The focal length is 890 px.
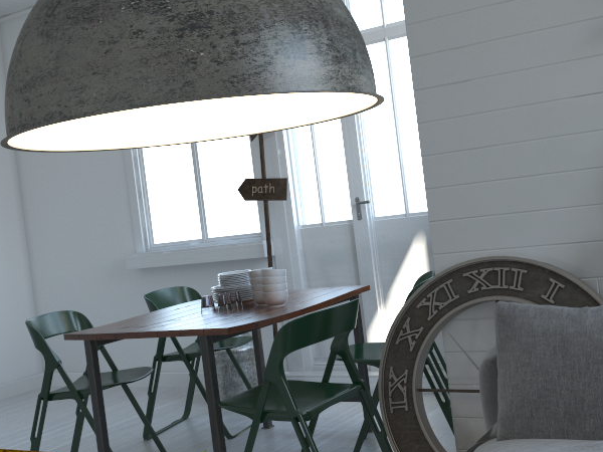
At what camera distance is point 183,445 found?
5775 millimetres

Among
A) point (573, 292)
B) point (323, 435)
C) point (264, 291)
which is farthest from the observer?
point (323, 435)

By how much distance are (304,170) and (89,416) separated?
293 cm

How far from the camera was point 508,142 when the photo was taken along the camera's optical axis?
3836 millimetres

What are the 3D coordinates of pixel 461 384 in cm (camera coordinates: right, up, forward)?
(72, -71, 403)

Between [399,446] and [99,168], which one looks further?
[99,168]

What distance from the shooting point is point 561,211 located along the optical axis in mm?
3745

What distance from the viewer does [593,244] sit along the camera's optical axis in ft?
12.1

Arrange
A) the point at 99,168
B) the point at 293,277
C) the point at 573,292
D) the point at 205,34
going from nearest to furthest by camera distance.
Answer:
the point at 205,34 → the point at 573,292 → the point at 293,277 → the point at 99,168

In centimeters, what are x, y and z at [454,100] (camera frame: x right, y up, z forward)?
(67, 55, 394)

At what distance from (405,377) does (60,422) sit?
3842 mm

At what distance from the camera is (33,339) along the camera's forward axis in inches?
196

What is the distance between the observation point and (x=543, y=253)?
3.80 metres

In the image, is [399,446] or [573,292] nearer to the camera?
[573,292]

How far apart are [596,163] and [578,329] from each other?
818mm

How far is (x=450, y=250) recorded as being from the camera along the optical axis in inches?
158

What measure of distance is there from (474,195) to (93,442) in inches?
139

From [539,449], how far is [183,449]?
3.17 meters

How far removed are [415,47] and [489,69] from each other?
0.36 metres

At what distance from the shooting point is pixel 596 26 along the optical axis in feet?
11.9

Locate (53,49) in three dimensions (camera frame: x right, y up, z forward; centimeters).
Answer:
(-33, 24, 118)

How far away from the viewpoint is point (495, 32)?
12.5 ft

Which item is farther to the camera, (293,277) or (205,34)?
(293,277)
